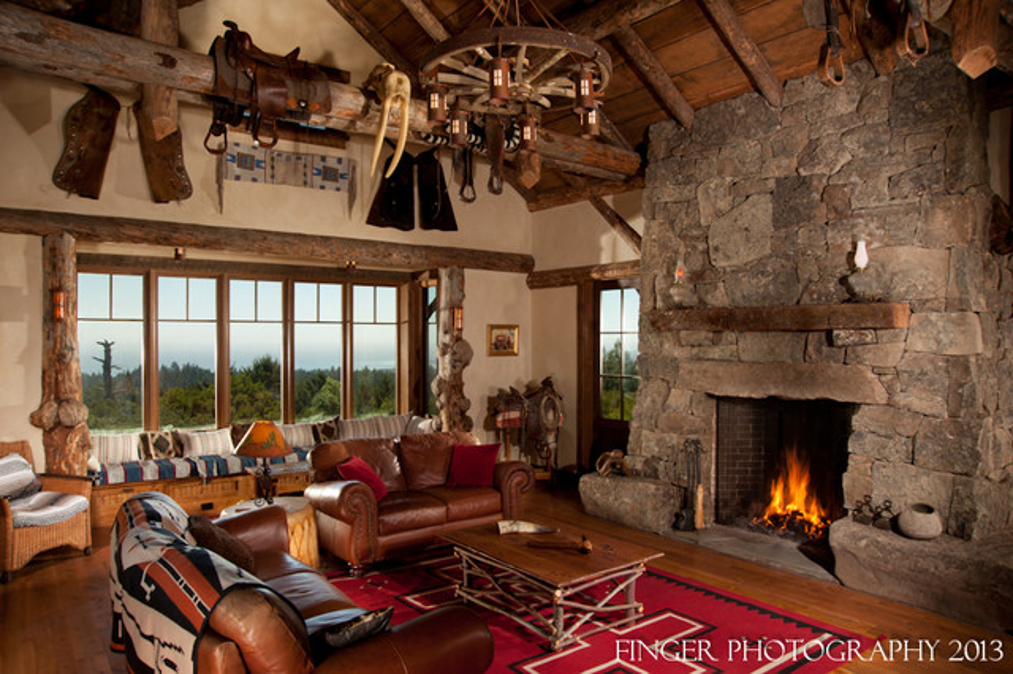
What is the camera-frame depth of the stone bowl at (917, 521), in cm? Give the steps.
Opposite edges: (896, 523), (943, 524)
Actual size across the line of sight: about 29.2 cm
Size in the image = sqrt((943 - 896)^2 + (524 - 523)^2) = 47 px
Focal length: about 700 px
Distance from the camera = focal length * actual size / size in the image = 700 * 29.2 / 47 = 434.9 cm
